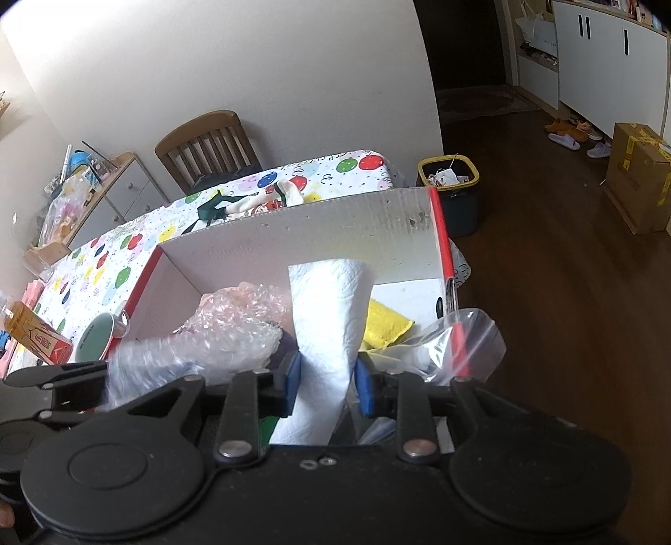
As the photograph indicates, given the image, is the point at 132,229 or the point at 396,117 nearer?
the point at 132,229

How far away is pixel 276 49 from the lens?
2.703 feet

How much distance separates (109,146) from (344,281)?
145.9 cm

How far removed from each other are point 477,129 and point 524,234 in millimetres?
992

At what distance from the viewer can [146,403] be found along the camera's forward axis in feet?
0.232

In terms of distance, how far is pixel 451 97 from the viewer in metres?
2.030

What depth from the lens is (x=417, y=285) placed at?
0.904 feet

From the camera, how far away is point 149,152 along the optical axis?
42.90 inches

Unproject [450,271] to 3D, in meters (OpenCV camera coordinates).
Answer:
(0.063, -0.008, 0.155)

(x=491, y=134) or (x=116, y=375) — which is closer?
(x=116, y=375)

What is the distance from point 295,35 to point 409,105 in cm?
48.3

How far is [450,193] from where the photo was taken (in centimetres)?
103.3

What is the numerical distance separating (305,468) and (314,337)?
0.090m

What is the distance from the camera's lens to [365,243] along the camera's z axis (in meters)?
0.252

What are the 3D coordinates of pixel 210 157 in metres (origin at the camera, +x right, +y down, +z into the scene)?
(-0.484, -0.520, 1.125)

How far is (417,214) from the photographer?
22.1 cm

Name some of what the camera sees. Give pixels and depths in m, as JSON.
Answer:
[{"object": "balloon-print worktop", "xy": [126, 260], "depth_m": 0.513}, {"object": "folded white paper towel", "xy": [327, 318], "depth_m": 0.143}, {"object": "open box", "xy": [302, 233], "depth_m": 0.254}]

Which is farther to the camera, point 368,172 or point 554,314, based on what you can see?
point 554,314
